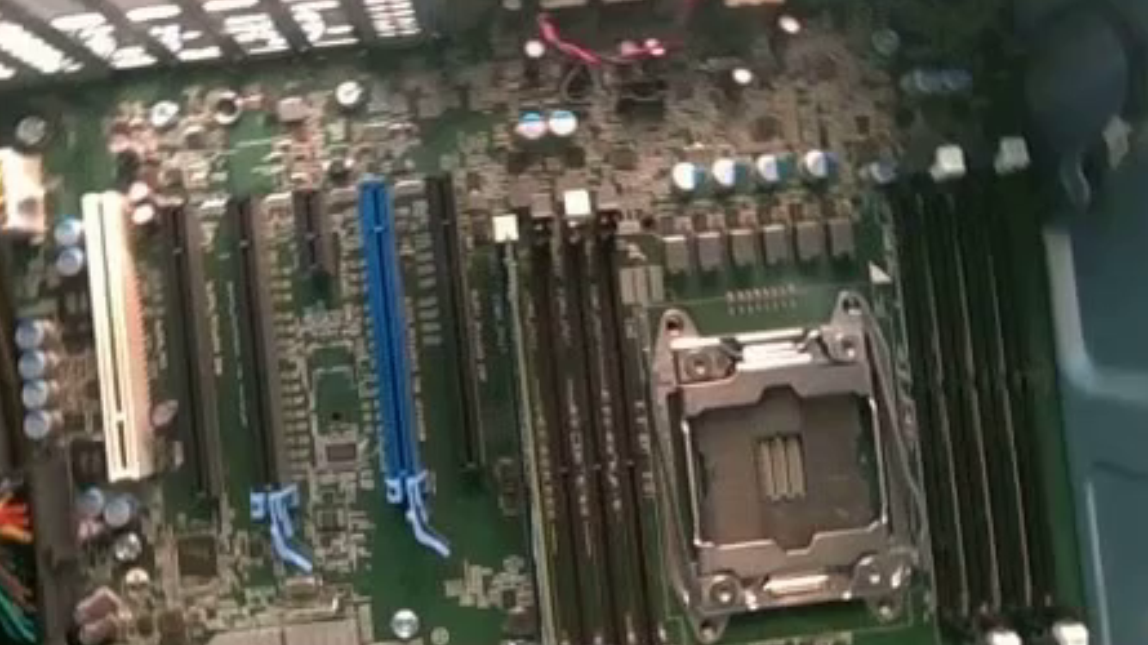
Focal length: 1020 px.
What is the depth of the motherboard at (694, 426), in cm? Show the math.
Physical span: about 30.4 cm
Edges: (77, 503), (1050, 382)
Span in pixels = sqrt((1050 - 77)^2 + (503 - 382)^2) = 980 px
Depth = focal length * physical span / span in pixels = 1020 * 30.4 / 980 = 31.6 cm
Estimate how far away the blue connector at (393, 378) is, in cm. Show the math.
Physical span: about 10.9 cm
Edges: (361, 185), (421, 543)
Span in pixels = sqrt((421 - 361)^2 + (543 - 185)^2) = 363 px
Depth = focal length * physical span / span in pixels = 1020 * 10.9 / 363 = 30.6 cm
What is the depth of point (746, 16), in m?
0.320
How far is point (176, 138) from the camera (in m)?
0.319
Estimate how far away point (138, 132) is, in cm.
31.8
